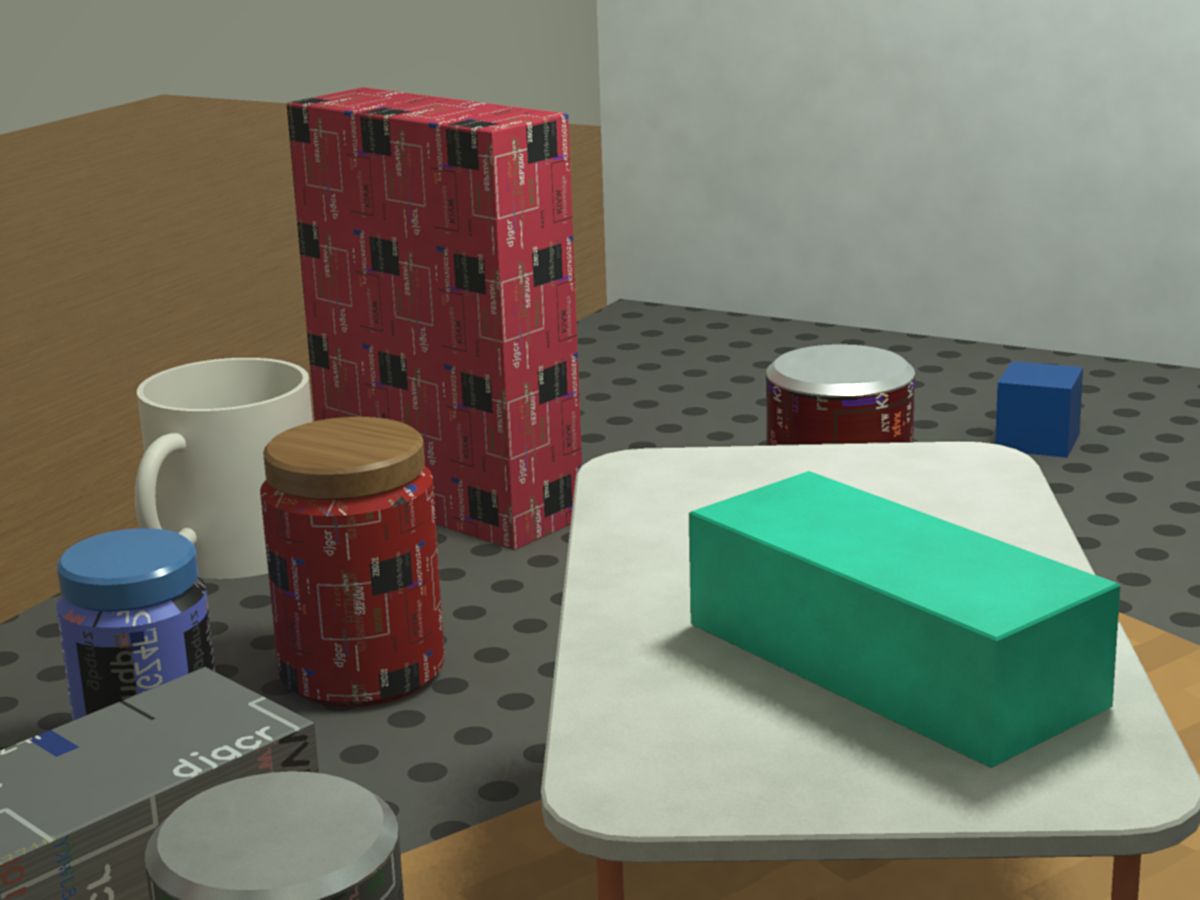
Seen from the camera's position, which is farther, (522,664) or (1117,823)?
(522,664)

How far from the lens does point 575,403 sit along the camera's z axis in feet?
3.466

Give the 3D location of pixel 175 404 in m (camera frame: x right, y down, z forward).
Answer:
(-0.232, -0.025, 1.063)

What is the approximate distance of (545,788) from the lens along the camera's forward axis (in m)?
0.538

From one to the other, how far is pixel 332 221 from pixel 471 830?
1.356ft

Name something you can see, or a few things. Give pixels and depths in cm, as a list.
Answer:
- box [446,293]: 102.2 cm
- mug [215,454]: 99.8 cm

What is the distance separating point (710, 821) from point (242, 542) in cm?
54.5

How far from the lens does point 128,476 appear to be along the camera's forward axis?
3.197 meters

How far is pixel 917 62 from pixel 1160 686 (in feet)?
1.927

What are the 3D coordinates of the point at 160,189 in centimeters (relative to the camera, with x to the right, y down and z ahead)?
(-119.5, -70.8, 528.5)

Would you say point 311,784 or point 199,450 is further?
point 199,450

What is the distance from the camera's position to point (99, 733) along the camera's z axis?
0.718 meters

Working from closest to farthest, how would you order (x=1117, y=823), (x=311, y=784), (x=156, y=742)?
1. (x=1117, y=823)
2. (x=311, y=784)
3. (x=156, y=742)

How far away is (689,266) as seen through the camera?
1.465 metres

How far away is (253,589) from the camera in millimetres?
1008

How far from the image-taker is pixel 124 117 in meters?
6.348

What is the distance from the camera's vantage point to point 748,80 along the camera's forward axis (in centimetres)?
139.2

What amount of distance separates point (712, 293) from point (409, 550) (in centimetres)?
64.5
